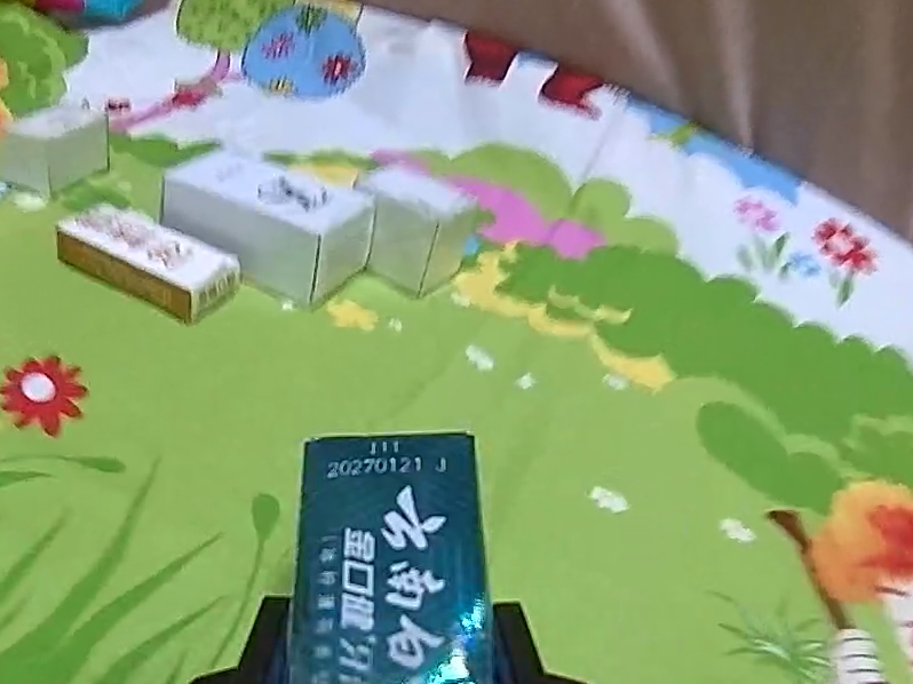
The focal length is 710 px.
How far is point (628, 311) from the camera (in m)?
0.32
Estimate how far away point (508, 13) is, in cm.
39.5
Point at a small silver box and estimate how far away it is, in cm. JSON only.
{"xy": [55, 150], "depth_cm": 30.2}
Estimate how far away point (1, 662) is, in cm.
14.9
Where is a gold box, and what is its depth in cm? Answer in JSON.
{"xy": [147, 262], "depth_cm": 25.5}
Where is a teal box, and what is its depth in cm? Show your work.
Position in the image: (393, 628)
Edge pixels: (287, 637), (492, 637)
Apparent span = 492 − 287 = 205 px
True span ≈ 2.8 cm
Depth = focal length × true span / apparent span = 710 × 2.8 / 205 = 9.7 cm
